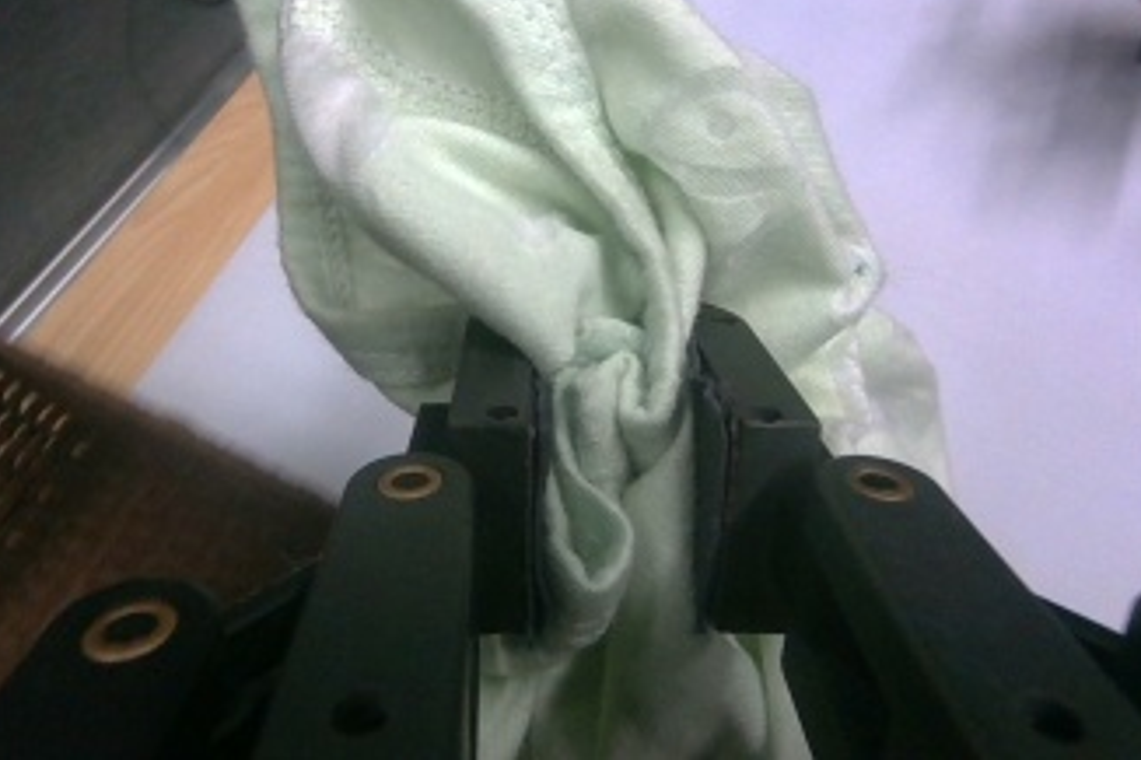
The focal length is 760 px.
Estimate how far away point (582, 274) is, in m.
0.101
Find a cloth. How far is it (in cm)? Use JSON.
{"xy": [561, 173], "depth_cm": 10.1}
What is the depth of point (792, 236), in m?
0.108
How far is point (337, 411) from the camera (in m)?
0.386
